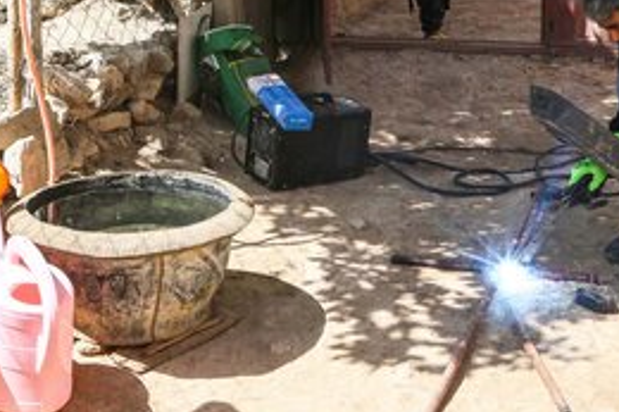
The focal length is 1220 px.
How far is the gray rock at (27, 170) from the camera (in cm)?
484.8
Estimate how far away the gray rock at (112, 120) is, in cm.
574.8
